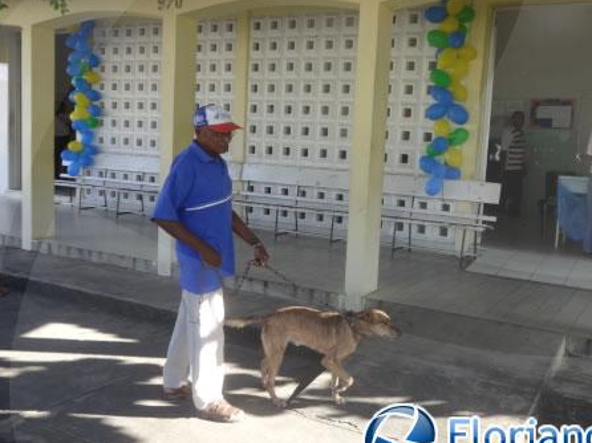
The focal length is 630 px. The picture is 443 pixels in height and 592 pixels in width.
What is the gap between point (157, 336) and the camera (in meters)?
5.15

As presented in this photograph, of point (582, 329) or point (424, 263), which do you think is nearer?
point (582, 329)

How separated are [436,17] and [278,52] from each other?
7.45 ft

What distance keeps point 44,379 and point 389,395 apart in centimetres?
225

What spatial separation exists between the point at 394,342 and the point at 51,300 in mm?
3349

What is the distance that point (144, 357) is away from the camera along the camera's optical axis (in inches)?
184

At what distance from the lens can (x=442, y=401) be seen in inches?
153

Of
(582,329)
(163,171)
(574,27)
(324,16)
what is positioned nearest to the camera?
(582,329)

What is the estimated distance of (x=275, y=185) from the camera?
810cm

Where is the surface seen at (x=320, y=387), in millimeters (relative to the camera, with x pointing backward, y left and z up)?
(-4155, -162, -1087)

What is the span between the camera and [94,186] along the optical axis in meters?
9.50

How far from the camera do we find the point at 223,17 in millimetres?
8435

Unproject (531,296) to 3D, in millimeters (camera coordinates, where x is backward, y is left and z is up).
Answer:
(-5388, -2037, -648)

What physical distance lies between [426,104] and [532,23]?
3702 mm

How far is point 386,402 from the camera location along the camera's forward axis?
12.8ft

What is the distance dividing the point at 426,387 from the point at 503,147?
6572 millimetres

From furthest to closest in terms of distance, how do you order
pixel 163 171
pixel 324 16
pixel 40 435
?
pixel 324 16 → pixel 163 171 → pixel 40 435

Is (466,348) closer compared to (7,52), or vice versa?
(466,348)

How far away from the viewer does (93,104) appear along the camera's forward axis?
9743mm

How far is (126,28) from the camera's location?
9356 millimetres

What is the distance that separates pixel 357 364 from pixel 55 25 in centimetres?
522

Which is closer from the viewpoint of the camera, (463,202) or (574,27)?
(463,202)

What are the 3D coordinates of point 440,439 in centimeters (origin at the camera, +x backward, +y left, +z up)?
(-350, -80, -121)
